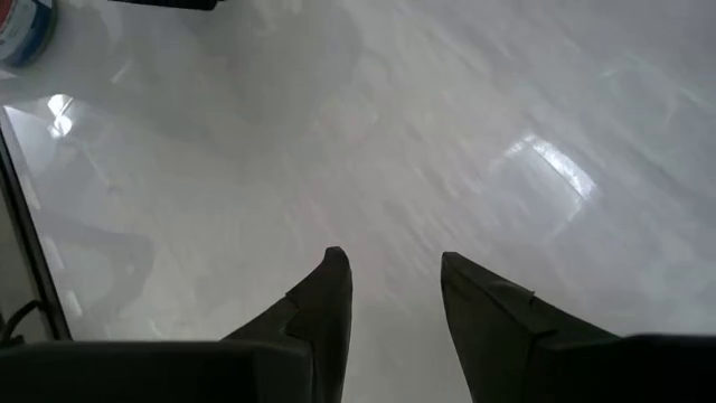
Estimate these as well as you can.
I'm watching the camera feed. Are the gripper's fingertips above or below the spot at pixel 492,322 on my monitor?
Above
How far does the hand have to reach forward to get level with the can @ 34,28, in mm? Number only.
253
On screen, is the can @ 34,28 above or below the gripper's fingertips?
Above
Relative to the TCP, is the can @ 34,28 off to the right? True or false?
False
